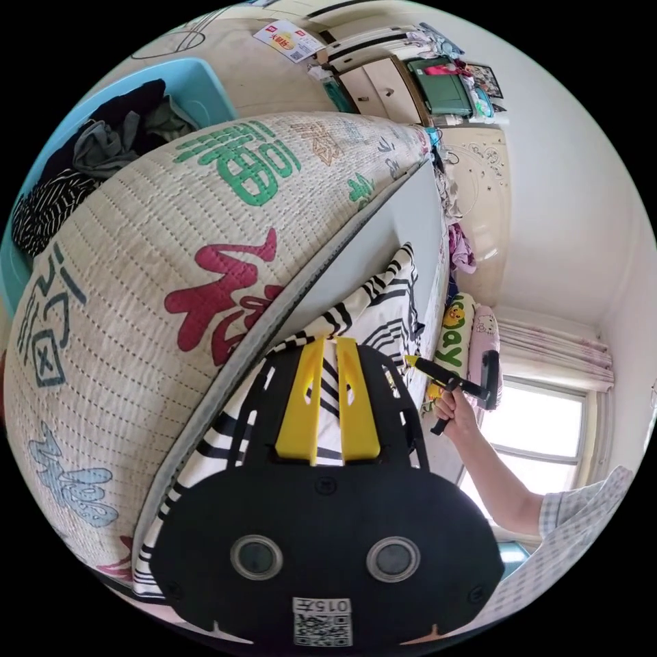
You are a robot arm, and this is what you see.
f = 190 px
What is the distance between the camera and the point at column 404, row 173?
I'd estimate 318 mm.
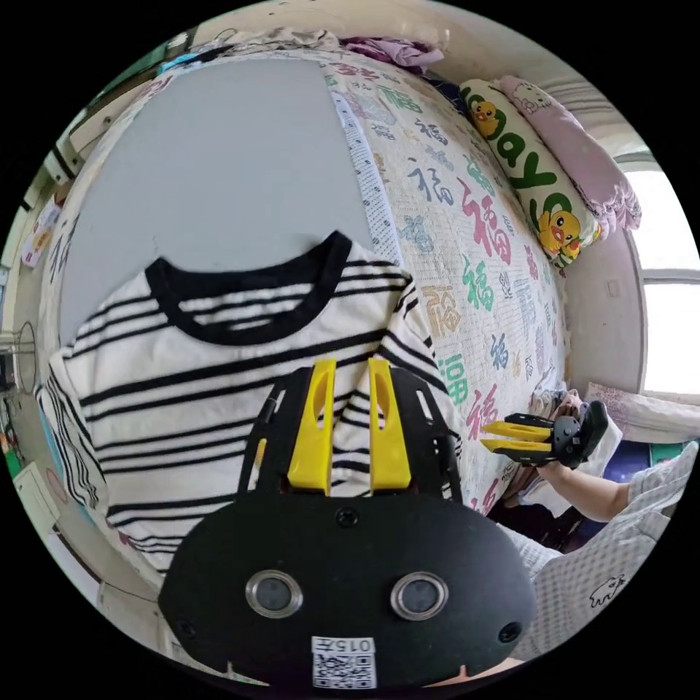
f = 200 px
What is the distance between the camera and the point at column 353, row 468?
I'd estimate 202 mm.
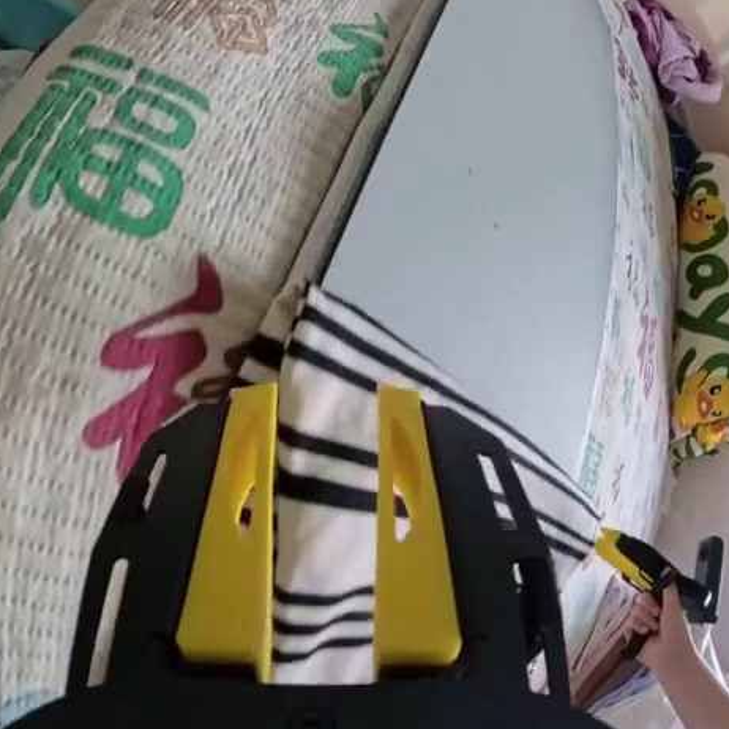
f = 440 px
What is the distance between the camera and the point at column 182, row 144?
I'd estimate 158 mm.
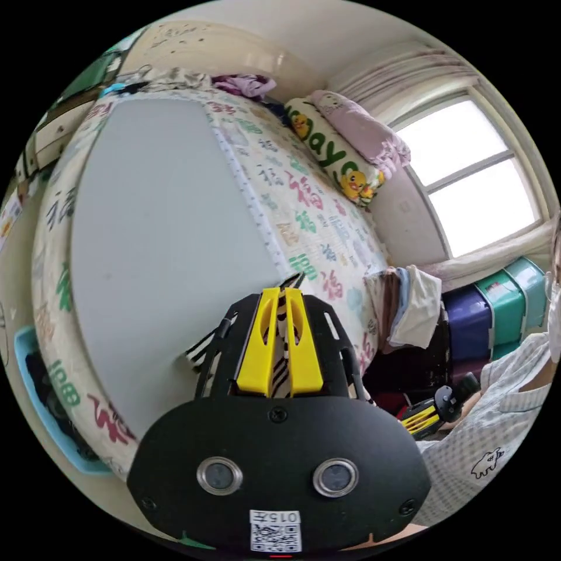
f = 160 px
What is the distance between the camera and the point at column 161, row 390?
I'd estimate 157 mm.
